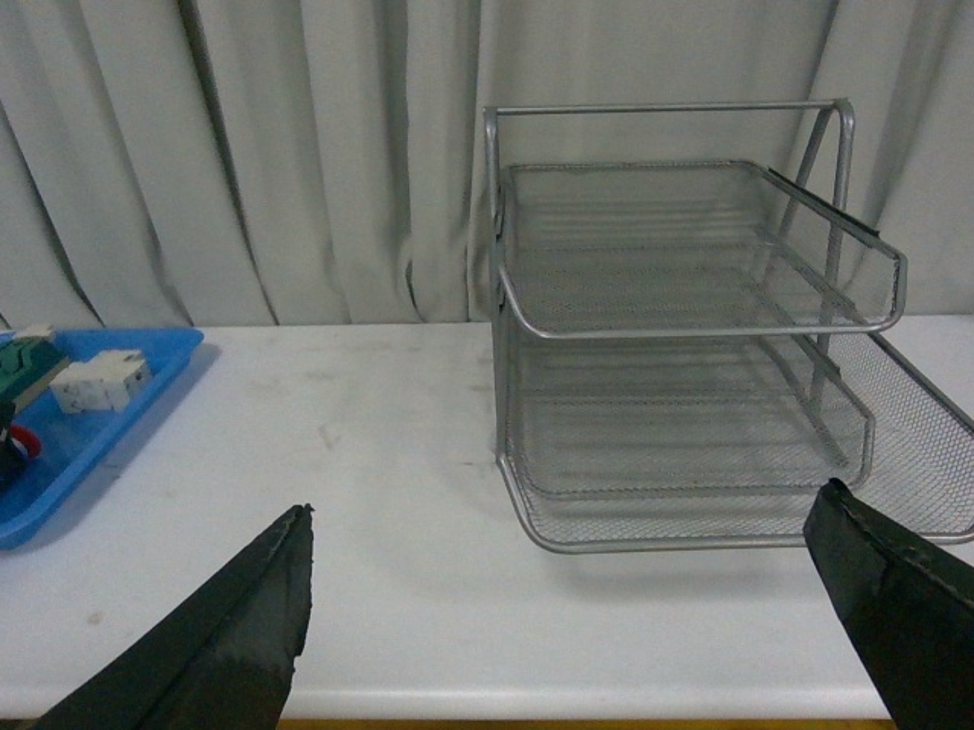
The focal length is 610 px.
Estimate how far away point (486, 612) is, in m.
0.390
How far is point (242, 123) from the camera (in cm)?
59.3
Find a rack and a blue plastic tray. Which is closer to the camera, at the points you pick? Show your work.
Rack: pixel (694, 368), depth ≈ 62.9 cm
Blue plastic tray: pixel (76, 440), depth ≈ 55.9 cm
Compare the depths: 55.9 < 62.9
Answer: blue plastic tray
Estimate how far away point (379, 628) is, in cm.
38.1
